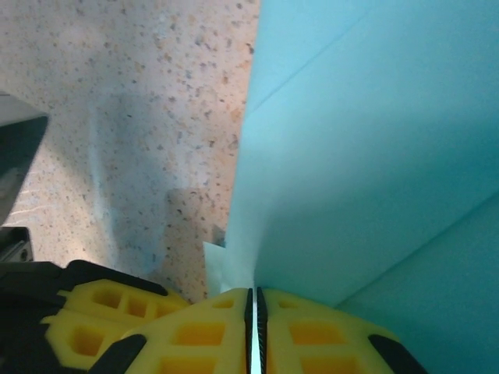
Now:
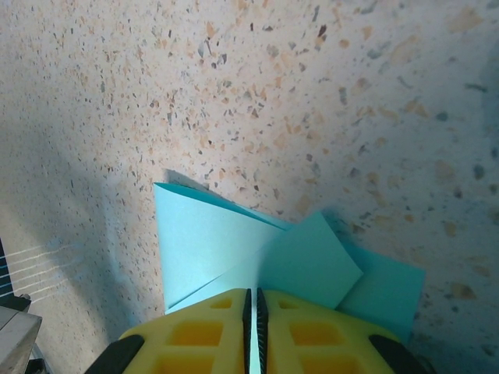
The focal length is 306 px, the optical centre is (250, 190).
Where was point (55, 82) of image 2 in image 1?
out of view
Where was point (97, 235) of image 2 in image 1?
[115, 65]
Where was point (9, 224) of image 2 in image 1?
out of view
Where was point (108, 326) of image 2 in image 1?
[115, 206]
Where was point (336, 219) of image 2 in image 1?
moved
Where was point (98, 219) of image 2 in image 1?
[122, 35]
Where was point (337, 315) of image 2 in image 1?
on the gripper
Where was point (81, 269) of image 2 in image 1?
[80, 136]
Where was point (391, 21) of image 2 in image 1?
out of view
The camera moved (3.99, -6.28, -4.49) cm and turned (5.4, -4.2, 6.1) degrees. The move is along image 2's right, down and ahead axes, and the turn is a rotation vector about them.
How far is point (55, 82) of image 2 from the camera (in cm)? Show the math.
Match in image 1: out of view, so can't triangulate
Estimated depth ≈ 18.0 cm
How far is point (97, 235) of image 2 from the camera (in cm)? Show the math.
Match in image 1: (115, 65)
Lens distortion: small
Corrected for the turn = (115, 65) rotated by (-5.4, 4.2, -6.1) degrees = (134, 113)
Disparity in y = 113 - 235 = -122 px
Pixels from centre = 113 - 190 = -77 px
Depth = (focal length · move down - pixels from centre · move ahead) / disparity = (306 · (-6.28) - (-77) · (-4.49)) / (-122) = (-1921.68 - 345.73) / (-122) = -2267.41 / (-122) = 18.6 cm
